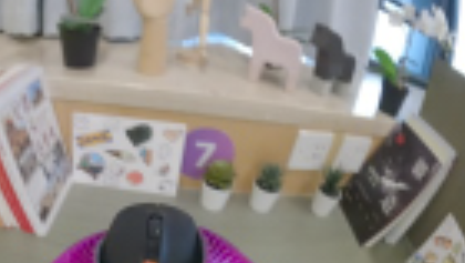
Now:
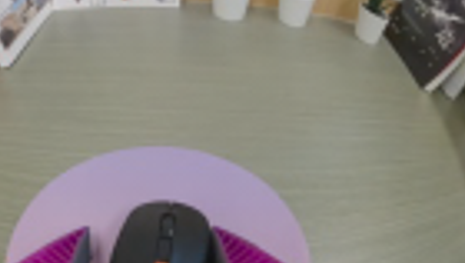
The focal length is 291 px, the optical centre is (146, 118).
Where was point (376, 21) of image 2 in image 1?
[329, 202]
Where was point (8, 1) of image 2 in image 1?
[44, 182]
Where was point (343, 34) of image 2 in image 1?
[301, 211]
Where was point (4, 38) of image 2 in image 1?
[42, 214]
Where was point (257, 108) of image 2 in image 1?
out of view
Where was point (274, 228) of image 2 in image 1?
out of view
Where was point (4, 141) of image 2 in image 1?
out of view
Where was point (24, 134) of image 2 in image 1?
out of view
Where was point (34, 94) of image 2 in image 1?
out of view
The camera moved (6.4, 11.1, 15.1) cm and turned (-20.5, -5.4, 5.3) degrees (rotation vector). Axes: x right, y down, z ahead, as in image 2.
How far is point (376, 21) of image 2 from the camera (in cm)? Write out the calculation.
Same point in image 1: (329, 202)
Lens distortion: too large to triangulate
Depth ≈ 33.1 cm
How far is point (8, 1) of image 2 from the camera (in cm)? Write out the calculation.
Same point in image 1: (44, 182)
Lens distortion: too large to triangulate
Depth ≈ 34.7 cm
